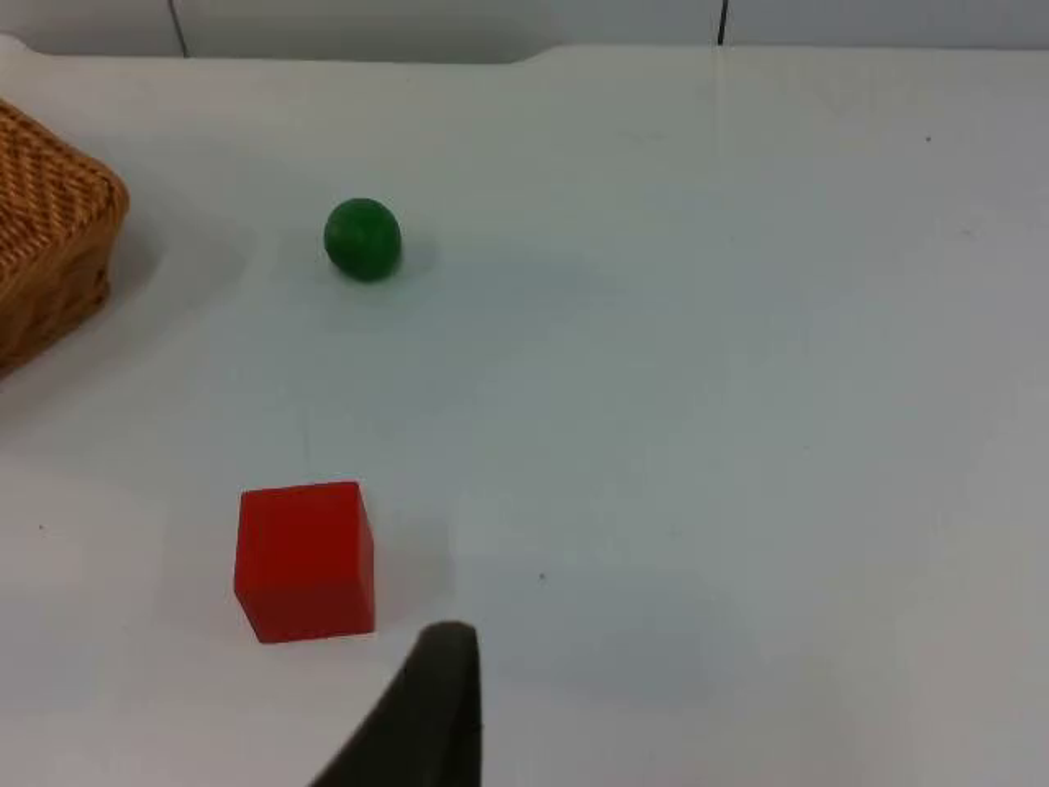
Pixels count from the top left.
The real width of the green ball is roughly 4.2 centimetres.
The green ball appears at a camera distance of 55.3 centimetres.
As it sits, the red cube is 5.1 centimetres tall.
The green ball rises 3.9 centimetres from the table.
